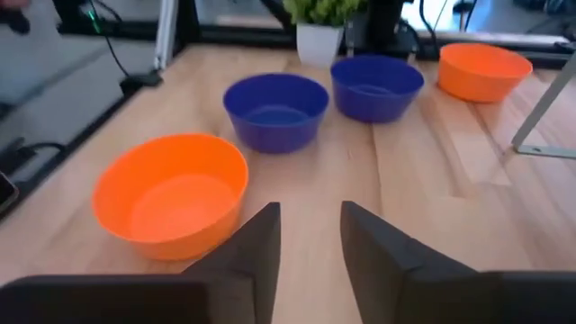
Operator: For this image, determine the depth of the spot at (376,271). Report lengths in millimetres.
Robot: 74 millimetres
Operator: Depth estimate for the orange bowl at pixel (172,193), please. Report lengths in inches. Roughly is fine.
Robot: 11 inches
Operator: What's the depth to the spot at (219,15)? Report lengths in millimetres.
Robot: 603 millimetres
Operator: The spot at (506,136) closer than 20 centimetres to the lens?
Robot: nope
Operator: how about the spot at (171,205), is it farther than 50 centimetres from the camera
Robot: nope
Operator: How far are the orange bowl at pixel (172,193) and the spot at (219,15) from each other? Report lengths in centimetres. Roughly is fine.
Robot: 47 centimetres
